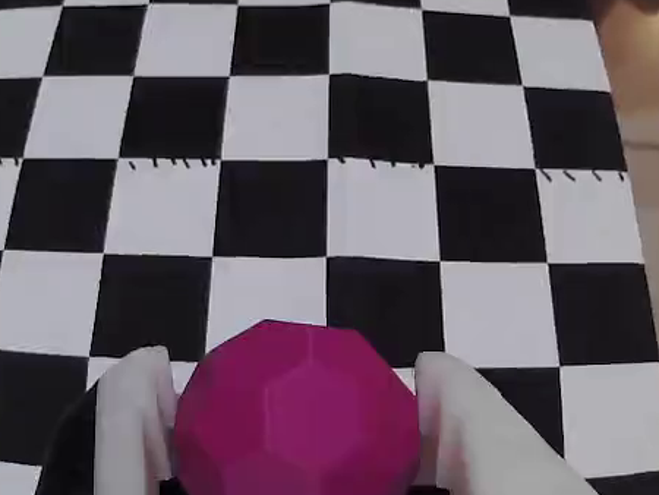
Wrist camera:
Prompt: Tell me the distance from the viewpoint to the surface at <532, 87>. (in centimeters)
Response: 16.1 centimeters

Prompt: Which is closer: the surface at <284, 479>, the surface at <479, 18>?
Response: The surface at <284, 479>

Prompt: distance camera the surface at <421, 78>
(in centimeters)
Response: 16.0 centimeters

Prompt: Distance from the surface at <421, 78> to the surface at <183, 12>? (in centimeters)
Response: 5.3 centimeters

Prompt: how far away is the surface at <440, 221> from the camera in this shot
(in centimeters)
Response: 14.6 centimeters

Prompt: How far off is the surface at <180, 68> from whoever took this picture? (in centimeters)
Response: 15.9 centimeters

